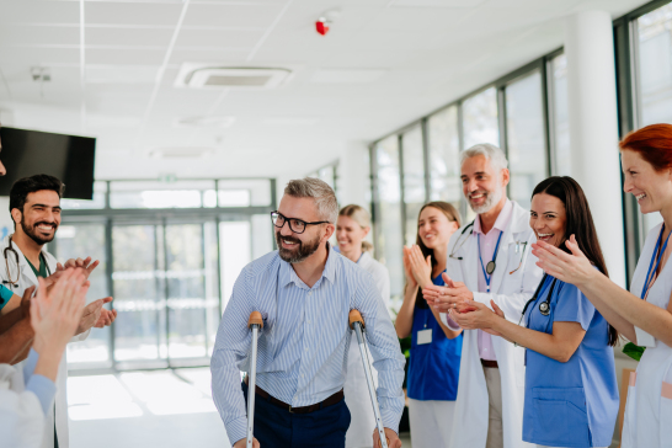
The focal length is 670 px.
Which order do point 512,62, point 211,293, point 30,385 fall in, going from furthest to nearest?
point 211,293 > point 512,62 > point 30,385

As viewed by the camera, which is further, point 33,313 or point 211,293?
point 211,293

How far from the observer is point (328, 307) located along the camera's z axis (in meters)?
2.69

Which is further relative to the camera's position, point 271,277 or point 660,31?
point 660,31

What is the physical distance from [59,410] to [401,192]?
7.62 metres

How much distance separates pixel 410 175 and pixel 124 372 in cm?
604

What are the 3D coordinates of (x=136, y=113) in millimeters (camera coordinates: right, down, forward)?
(-2474, -1362, 8296)

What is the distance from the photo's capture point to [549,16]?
5525 millimetres

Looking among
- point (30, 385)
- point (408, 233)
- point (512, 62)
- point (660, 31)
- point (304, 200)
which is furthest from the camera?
point (408, 233)

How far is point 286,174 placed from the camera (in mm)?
14497

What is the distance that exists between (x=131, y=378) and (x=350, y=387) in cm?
762

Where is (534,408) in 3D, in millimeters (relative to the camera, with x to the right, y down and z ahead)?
(774, 717, 2627)

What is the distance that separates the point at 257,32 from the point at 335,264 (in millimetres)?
3333

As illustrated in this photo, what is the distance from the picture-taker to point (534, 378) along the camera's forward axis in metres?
2.67

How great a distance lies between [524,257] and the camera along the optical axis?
3227 millimetres

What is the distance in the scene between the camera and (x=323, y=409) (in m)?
2.63

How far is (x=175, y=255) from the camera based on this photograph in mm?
12478

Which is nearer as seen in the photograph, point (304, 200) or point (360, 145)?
point (304, 200)

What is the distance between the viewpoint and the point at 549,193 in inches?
108

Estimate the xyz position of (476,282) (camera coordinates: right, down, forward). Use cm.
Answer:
(72, 30, 345)

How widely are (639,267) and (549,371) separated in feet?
1.70

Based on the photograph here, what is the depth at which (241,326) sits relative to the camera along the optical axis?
2.63 meters

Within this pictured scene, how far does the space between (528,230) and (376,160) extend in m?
8.12
